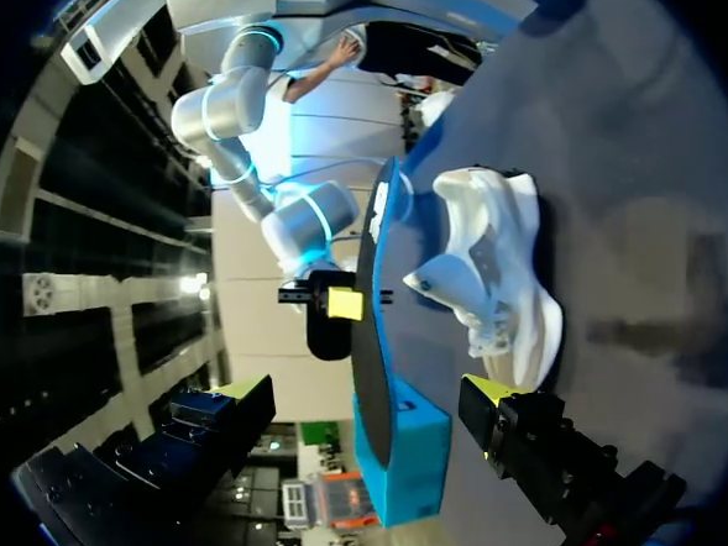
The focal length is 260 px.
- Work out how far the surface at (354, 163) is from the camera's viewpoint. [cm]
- 223.9 cm
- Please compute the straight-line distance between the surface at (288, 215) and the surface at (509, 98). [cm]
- 40.7 cm
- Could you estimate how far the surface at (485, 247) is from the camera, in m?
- 0.232 m
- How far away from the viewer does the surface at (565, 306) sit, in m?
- 0.226 m
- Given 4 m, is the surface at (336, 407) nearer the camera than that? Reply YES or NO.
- YES
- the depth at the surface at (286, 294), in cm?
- 27.8 cm
